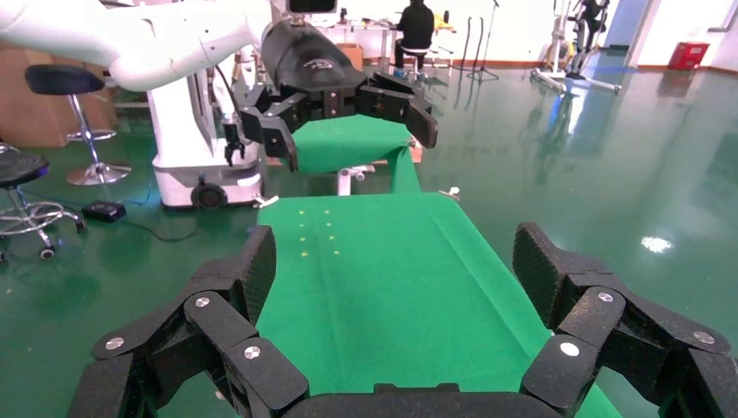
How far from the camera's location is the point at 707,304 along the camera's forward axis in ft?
5.172

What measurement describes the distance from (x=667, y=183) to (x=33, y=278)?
3.496 metres

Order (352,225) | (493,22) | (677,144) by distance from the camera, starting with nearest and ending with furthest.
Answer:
(352,225), (677,144), (493,22)

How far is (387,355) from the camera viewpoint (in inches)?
25.25

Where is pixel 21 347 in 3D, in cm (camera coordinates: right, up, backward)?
(-120.2, -45.9, -129.3)

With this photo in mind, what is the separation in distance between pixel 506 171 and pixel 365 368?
224.6 cm

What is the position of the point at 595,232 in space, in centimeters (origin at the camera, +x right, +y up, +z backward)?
(118.8, -10.0, -199.9)

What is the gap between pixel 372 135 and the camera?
1.521m

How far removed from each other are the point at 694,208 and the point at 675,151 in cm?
91.6

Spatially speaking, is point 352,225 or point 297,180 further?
point 297,180

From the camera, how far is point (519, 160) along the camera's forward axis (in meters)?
2.730

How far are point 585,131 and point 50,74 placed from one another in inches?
147.22

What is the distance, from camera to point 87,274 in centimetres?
158.8

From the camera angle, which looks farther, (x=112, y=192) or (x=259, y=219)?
(x=112, y=192)

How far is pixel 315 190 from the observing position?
2200mm

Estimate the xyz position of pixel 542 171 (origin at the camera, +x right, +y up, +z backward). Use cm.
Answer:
(117.1, 28.8, -258.9)

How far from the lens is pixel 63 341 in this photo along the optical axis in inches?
51.43

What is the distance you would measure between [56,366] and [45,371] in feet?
0.089

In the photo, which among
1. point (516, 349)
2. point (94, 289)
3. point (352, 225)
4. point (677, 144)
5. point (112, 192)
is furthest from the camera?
point (677, 144)

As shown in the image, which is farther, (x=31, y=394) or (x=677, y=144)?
(x=677, y=144)

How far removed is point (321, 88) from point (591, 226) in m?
2.142

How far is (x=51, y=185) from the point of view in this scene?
2254mm

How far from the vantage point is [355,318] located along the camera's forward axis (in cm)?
70.8
